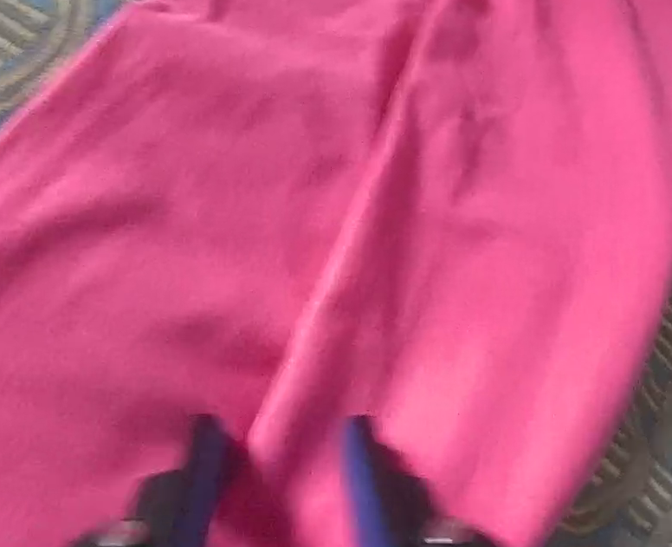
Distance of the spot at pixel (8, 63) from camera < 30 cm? yes
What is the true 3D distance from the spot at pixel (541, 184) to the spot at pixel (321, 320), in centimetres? 8.9 cm
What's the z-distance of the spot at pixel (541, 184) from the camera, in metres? 0.163 m
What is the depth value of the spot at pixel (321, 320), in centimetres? 12.7 cm
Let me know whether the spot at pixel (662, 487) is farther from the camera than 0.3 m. no
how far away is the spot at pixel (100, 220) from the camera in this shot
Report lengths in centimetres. 11.8 cm
